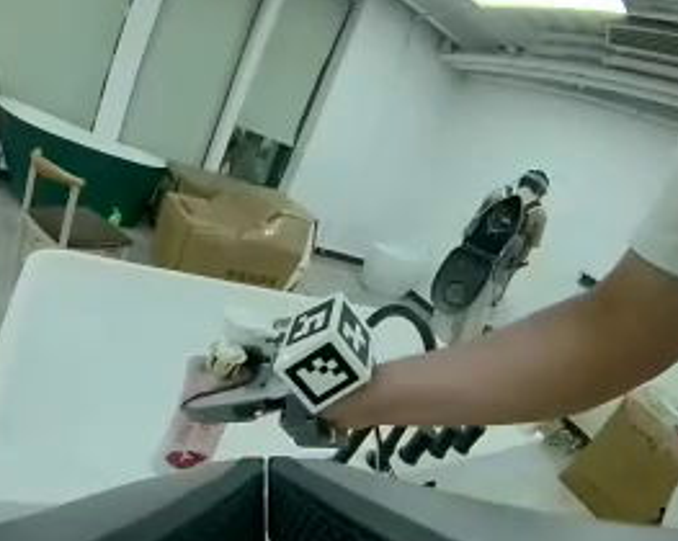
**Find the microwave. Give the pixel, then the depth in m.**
No microwave visible

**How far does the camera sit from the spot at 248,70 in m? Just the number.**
3.30

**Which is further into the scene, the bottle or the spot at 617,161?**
spot at 617,161

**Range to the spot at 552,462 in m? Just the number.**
2.48

